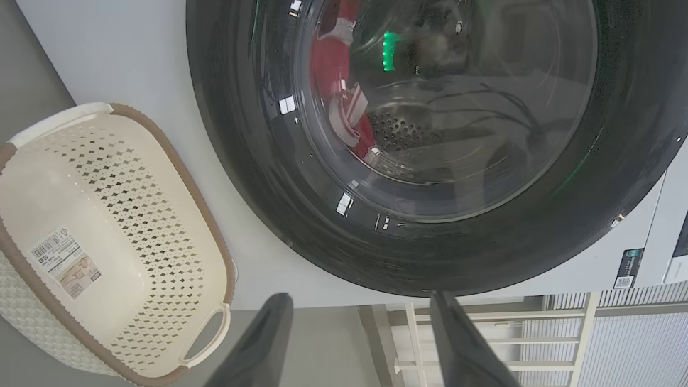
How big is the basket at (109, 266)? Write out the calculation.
Actual size: about 28.1 cm
Opposite edges: (13, 138), (187, 369)
Apparent size = sqrt((187 - 13)^2 + (369 - 138)^2) = 289 px
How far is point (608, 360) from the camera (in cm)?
173.2
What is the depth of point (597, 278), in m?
0.460
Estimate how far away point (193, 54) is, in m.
0.345
